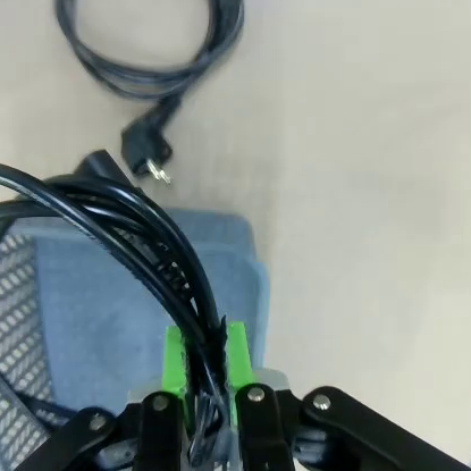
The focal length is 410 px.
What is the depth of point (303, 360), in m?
0.38
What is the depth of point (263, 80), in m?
0.30
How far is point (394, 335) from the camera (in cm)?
36.1
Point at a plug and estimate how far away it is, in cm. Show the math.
Location: (145, 150)
Edges: (121, 133), (164, 138)
Size in pixels = sqrt((164 - 121)^2 + (138 - 133)^2) = 43 px
Actual size: about 3.4 cm
Distance from the camera = focal length * actual size / size in pixels = 410 * 3.4 / 43 = 32.4 cm
